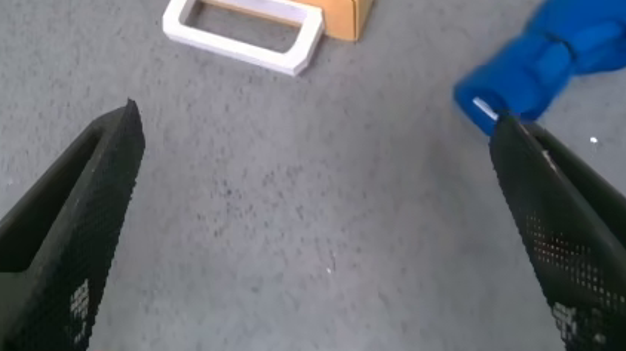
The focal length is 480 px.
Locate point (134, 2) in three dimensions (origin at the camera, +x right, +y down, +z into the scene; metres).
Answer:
(-0.193, -0.187, 0.498)

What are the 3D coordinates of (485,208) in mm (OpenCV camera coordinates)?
(141, 26, 408)

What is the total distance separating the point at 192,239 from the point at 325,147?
0.144m

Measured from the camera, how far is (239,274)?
0.413 metres

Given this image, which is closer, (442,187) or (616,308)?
(616,308)

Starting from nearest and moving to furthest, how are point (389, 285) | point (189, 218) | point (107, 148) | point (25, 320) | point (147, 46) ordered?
point (25, 320), point (107, 148), point (389, 285), point (189, 218), point (147, 46)

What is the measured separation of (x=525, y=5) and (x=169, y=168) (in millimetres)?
365

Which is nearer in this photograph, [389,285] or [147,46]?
[389,285]

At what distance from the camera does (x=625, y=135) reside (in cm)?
41.2

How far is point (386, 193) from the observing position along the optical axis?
419 millimetres

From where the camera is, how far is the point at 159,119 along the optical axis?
45.8 cm

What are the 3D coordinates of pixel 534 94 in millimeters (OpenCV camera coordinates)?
(170, -63, 379)

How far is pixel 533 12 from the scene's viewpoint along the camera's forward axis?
44.9cm

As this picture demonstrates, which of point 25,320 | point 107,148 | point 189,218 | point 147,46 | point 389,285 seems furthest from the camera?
point 147,46

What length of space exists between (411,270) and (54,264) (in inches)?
13.89

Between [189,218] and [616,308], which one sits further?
[189,218]

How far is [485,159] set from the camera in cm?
41.8

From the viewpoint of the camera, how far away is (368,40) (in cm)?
45.8

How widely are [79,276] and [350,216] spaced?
34.0cm

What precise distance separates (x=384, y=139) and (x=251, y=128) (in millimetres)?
123

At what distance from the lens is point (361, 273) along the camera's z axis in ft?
1.325

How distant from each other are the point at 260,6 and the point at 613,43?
0.299 meters

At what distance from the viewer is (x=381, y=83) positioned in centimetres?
44.5
